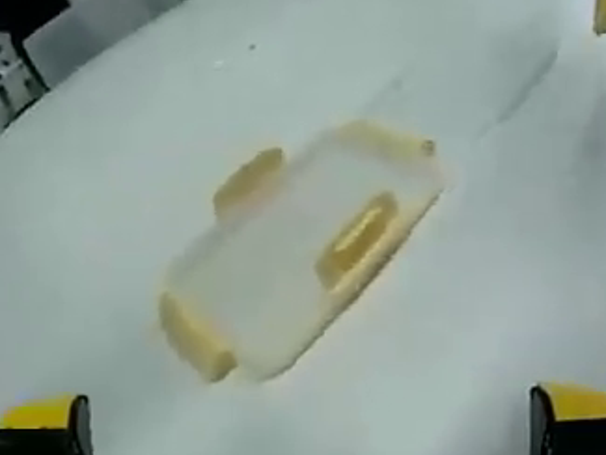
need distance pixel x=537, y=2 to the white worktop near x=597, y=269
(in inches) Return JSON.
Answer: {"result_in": 16.1}
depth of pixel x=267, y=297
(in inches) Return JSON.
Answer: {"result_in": 8.8}
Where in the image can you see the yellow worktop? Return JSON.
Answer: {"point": null}
